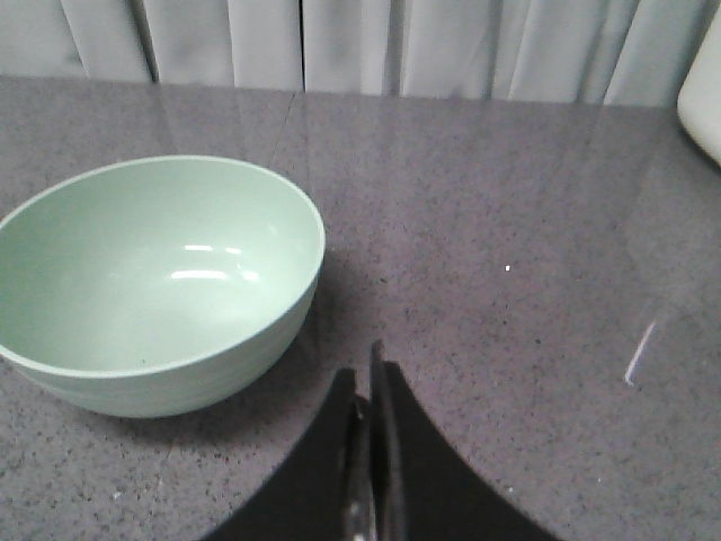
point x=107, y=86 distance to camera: 27.7 in.
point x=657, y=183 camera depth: 22.5 in.
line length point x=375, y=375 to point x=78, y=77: 29.7 in.
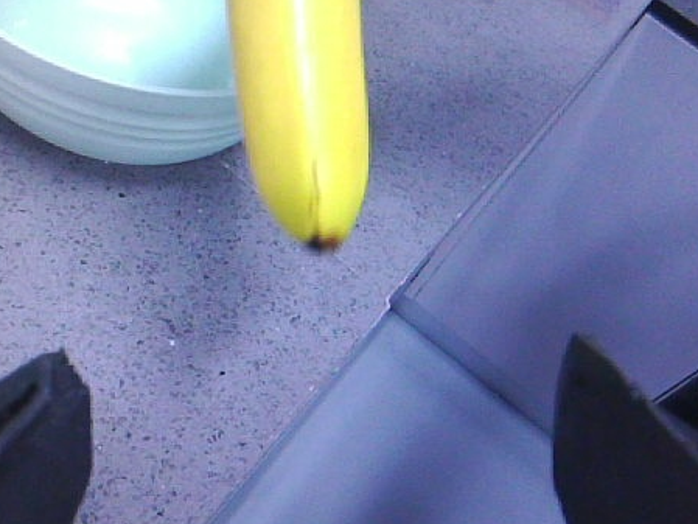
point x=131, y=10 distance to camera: 17.7 in.
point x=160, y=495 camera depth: 12.2 in.
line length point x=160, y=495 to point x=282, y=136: 6.5 in.
